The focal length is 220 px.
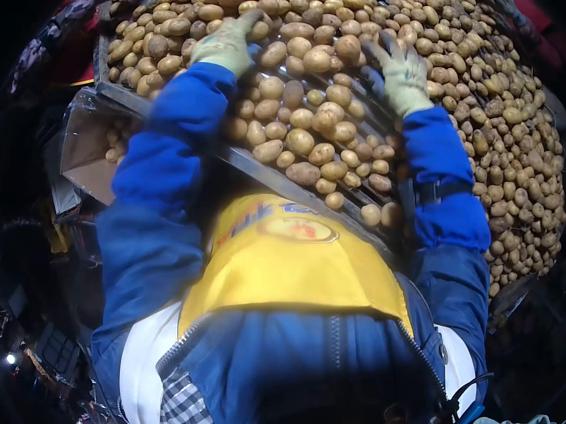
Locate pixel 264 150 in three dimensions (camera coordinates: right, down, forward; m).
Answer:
(-0.034, -0.108, 0.371)

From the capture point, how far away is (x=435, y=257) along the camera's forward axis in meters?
0.212

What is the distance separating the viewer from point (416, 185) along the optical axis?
0.306 m

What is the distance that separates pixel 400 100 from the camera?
0.288 meters

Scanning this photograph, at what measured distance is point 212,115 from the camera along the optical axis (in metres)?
0.254

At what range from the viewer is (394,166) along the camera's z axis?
42.7 centimetres

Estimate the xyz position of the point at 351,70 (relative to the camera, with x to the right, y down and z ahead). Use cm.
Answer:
(12.9, -29.3, 35.9)

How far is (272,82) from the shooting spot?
1.097ft

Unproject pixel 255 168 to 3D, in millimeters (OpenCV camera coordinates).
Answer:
(-47, -75, 370)

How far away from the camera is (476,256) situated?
0.186 m

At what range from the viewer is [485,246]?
20.3 cm

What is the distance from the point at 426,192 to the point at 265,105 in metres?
0.303

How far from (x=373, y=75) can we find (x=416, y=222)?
27.1cm

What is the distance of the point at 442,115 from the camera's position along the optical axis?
256 millimetres

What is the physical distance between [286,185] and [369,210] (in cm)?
18.6
